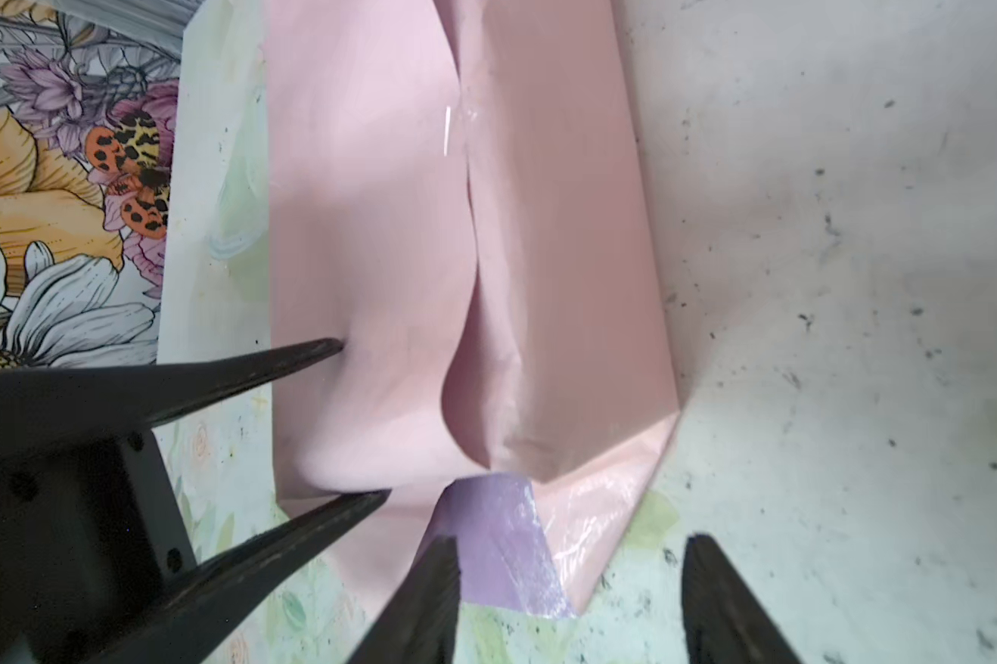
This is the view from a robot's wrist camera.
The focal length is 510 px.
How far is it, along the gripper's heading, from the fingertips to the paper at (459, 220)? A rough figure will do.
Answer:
About 6 cm.
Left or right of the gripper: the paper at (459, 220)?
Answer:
Left.
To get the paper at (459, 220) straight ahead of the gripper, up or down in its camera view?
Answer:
Up.
